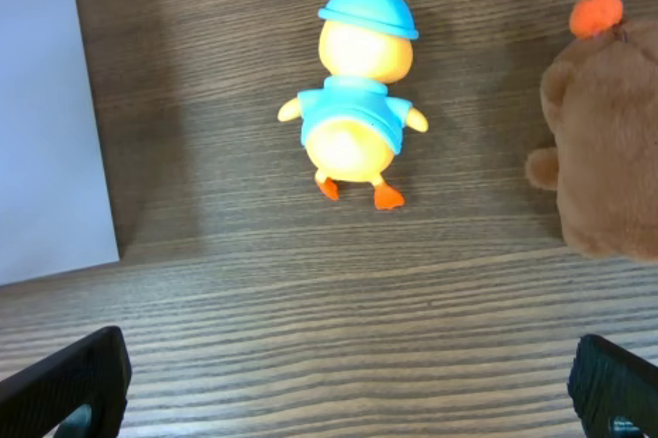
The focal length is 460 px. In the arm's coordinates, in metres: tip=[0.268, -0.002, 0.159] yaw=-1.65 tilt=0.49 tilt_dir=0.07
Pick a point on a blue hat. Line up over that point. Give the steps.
Blue hat: at (364, 6)
Going straight down, the gripper lands at: (384, 260)
Gap right in the image: about -0.008 m
Gap up in the image: about 0.131 m
Image right, in the arm's axes = (cos(yaw), sin(yaw)) = (cos(-1.65), sin(-1.65)) = (-0.079, -0.997)
Image up, in the arm's axes = (-sin(yaw), cos(yaw)) = (0.997, -0.079)
Move = gap right * image right + gap up * image up = -0.008 * (-0.079, -0.997) + 0.131 * (0.997, -0.079) = (0.131, -0.002) m
Goal = tip + move = (0.268, -0.002) + (0.131, -0.002) = (0.399, -0.004) m
Length of the move = sqrt(0.131^2 + (-0.002)^2) = 0.131 m
Already lined up (within 0.02 m)? 0.131 >= 0.02, so no
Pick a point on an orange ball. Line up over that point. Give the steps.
Orange ball: at (598, 10)
Going straight down, the gripper lands at: (384, 260)
Gap right in the image: about 0.103 m
Gap up in the image: about 0.123 m
Image right, in the arm's axes = (cos(yaw), sin(yaw)) = (cos(-1.65), sin(-1.65)) = (-0.079, -0.997)
Image up, in the arm's axes = (-sin(yaw), cos(yaw)) = (0.997, -0.079)
Move = gap right * image right + gap up * image up = 0.103 * (-0.079, -0.997) + 0.123 * (0.997, -0.079) = (0.114, -0.112) m
Goal = tip + move = (0.268, -0.002) + (0.114, -0.112) = (0.382, -0.114) m
Length of the move = sqrt(0.114^2 + (-0.112)^2) = 0.160 m
Already lined up (within 0.02 m)? 0.160 >= 0.02, so no
